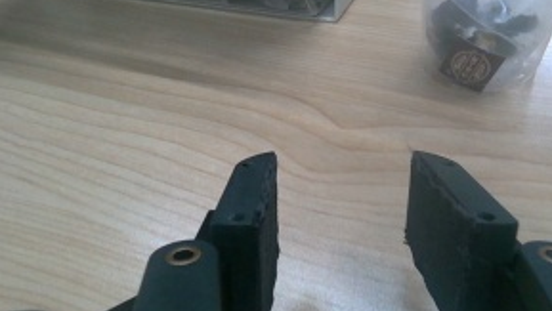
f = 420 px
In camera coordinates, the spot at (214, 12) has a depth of 25.4 cm.
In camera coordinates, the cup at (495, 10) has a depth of 14.3 cm.
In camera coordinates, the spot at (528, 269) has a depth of 6.3 cm.
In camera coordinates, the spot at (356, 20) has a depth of 22.0 cm.
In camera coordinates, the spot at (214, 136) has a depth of 17.9 cm.
